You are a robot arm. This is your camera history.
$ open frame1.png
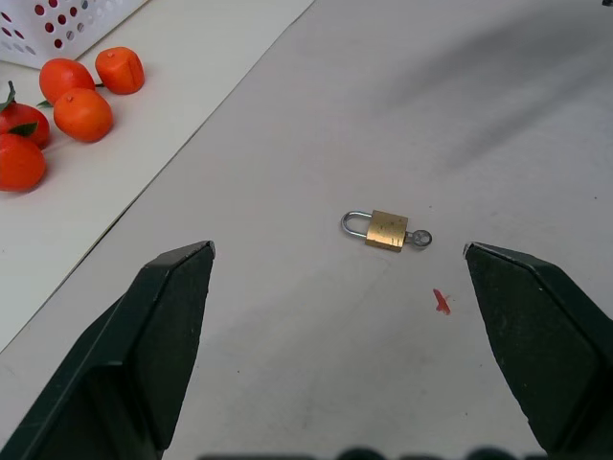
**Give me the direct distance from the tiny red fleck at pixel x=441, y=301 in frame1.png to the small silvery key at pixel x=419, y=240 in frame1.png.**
About 3.9 centimeters.

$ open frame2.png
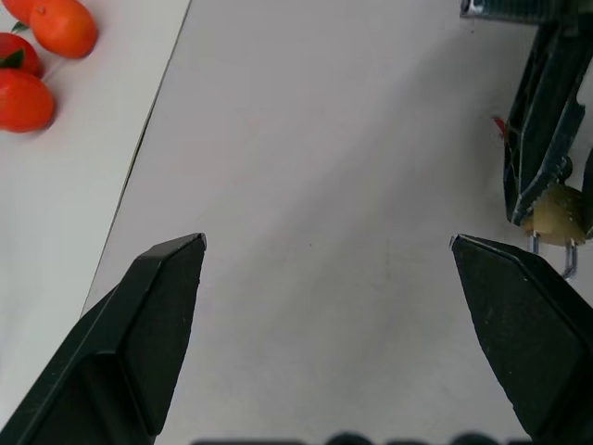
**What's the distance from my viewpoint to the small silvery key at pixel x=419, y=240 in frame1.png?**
About 22.0 centimeters.

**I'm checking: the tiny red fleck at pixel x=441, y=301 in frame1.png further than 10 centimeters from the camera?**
Yes.

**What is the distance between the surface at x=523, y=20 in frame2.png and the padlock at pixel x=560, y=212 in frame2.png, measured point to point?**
About 7.4 centimeters.

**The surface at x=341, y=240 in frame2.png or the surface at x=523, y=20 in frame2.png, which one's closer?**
The surface at x=523, y=20 in frame2.png.

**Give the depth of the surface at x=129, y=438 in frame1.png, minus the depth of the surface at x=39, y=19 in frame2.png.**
-20.3 centimeters.

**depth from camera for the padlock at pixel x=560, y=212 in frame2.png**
About 14.4 centimeters.

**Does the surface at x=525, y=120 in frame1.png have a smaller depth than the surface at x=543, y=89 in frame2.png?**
No.

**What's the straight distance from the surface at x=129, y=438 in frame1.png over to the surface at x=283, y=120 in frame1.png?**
About 25.5 centimeters.

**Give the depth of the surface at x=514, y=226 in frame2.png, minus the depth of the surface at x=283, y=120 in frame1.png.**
-12.5 centimeters.

